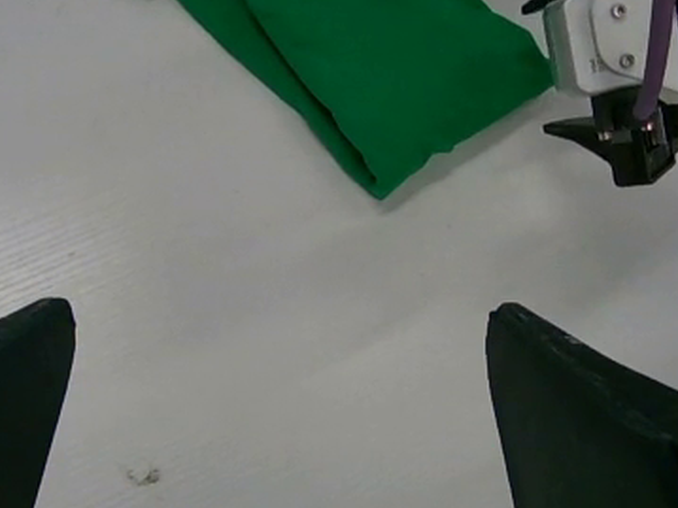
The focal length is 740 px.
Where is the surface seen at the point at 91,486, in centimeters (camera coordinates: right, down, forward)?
(-12.8, 12.0, 37.7)

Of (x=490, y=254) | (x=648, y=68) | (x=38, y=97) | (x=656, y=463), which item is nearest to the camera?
(x=656, y=463)

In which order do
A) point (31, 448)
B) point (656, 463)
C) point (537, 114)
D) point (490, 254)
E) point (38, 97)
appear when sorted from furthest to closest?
point (537, 114), point (490, 254), point (38, 97), point (31, 448), point (656, 463)

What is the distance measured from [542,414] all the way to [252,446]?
30.9 centimetres

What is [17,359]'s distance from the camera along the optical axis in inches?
4.74

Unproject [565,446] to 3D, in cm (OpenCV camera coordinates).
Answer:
(3.2, 2.7, 10.6)

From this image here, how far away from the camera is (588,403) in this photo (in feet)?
0.32

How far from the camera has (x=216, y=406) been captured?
40.5cm

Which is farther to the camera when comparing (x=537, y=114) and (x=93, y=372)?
(x=537, y=114)

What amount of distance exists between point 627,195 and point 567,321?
4.27 inches

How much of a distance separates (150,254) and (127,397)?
0.270 feet

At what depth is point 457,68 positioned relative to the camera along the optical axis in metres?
0.50

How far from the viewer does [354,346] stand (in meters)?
0.43

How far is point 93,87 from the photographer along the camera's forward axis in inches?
17.51

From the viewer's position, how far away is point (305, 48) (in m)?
0.48

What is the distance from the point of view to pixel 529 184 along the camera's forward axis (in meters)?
0.50

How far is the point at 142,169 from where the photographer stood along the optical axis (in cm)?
43.7

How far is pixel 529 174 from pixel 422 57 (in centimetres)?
10.7

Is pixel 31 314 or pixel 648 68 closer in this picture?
pixel 31 314

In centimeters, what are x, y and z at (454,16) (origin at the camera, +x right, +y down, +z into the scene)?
(8.0, -16.7, 51.6)

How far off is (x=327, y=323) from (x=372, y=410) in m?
0.06

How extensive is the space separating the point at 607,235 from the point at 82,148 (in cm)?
34.4

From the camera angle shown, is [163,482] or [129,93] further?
[129,93]
